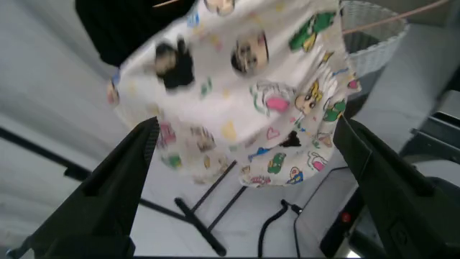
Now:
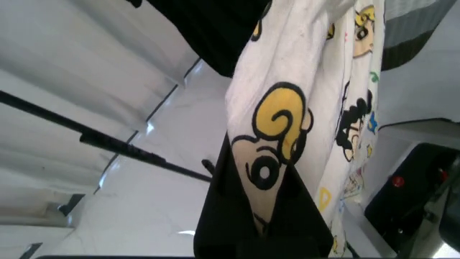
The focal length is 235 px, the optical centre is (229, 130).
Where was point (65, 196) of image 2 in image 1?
[19, 238]
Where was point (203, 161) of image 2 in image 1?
[176, 199]
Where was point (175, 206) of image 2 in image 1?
[143, 245]
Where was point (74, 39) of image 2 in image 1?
[59, 78]
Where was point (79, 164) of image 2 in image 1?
[43, 201]
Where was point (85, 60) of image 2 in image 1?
[67, 97]
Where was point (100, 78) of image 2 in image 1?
[80, 114]
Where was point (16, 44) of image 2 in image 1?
[1, 79]
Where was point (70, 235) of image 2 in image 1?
out of view
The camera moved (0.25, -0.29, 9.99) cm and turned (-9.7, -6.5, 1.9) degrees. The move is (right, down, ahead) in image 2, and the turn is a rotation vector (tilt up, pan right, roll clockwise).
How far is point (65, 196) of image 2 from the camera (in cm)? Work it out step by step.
Match in image 1: (19, 238)
Lens distortion: small
Without the rotation = (19, 238) rotated by (9.7, 6.5, -1.9) degrees = (75, 192)
Parallax in x = 75 - 65 = 10 px
Pixels from centre = 75 - 229 = -154 px
Depth = (focal length × move right - pixels from centre × move ahead) / parallax = (235 × 0.25 - (-154) × 9.99) / 10 = (58.75 - (-1538.46)) / 10 = 1597.21 / 10 = 159.7 cm
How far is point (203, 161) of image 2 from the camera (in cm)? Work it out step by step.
Match in image 1: (176, 199)
Lens distortion: small
Without the rotation = (176, 199) rotated by (9.7, 6.5, -1.9) degrees = (206, 158)
Parallax in x = 206 - 203 = 3 px, too small to triangulate
Estimated depth ≈ 126.0 cm
